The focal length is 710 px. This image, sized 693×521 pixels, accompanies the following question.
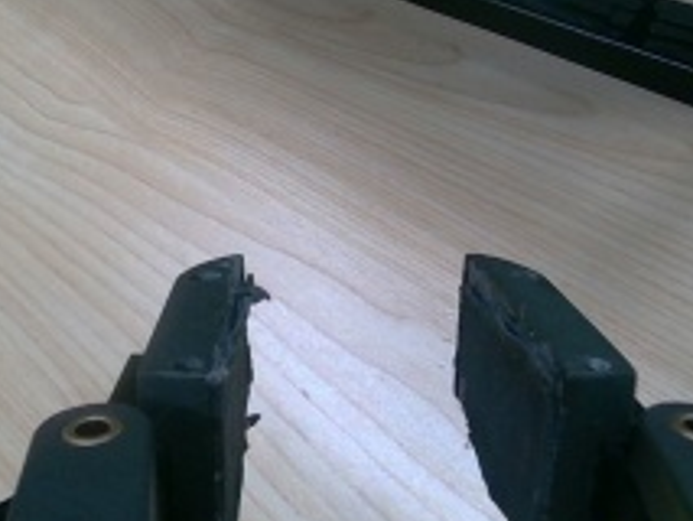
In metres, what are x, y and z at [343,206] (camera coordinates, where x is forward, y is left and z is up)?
(0.224, 0.001, 0.017)

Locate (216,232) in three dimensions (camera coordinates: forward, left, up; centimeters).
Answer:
(22.6, 4.2, 0.9)

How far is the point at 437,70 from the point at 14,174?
6.23 inches

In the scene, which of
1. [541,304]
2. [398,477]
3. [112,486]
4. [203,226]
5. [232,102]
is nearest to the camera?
[112,486]

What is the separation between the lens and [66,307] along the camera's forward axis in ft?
0.715

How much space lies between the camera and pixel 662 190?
21.1 cm

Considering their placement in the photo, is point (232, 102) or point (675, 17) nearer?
point (675, 17)

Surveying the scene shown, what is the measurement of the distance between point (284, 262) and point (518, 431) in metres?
0.140

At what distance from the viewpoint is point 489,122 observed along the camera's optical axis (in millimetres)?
235

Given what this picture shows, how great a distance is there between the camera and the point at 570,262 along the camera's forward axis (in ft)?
0.663

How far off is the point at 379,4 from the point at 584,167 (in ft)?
0.354

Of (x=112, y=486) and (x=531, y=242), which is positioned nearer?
(x=112, y=486)

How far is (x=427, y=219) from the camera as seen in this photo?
0.711ft

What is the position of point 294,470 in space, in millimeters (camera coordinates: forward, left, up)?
(180, 13, -54)

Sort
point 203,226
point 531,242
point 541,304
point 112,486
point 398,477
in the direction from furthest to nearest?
point 203,226, point 531,242, point 398,477, point 541,304, point 112,486

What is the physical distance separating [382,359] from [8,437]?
4.31 inches

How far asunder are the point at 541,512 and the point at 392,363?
0.114 m

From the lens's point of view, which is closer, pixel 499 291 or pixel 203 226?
pixel 499 291

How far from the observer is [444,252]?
8.25 inches

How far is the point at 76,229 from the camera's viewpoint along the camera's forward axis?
235mm

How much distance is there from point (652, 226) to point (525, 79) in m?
0.069

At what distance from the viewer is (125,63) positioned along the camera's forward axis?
279 mm

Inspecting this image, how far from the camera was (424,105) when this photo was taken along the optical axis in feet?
0.796
